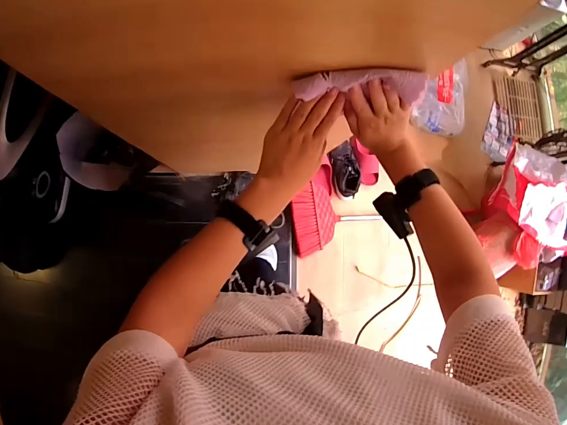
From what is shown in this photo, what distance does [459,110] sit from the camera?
1.274 m

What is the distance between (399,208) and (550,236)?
116.5 centimetres

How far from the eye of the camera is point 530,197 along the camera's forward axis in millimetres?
1056

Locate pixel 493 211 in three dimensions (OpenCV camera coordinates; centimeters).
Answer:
(88.1, 2.1, 131.4)

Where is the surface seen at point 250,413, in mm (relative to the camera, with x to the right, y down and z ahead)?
(-21, 133, 207)

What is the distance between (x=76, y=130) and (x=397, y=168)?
107.3 centimetres

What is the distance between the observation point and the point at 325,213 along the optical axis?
135.9 cm

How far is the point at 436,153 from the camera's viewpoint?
145.9 centimetres

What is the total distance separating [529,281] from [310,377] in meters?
1.449

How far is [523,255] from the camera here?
1.154 m

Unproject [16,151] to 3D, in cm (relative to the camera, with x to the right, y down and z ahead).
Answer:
(-76.6, -15.1, 80.5)

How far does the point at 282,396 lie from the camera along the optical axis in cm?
22.6

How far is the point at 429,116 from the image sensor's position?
135.1cm

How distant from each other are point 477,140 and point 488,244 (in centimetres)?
54.7

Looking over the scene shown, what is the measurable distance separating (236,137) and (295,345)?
78.7 cm

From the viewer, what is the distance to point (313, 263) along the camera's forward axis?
1386 millimetres

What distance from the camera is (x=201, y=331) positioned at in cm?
39.7

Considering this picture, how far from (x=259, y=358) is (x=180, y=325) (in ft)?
0.316
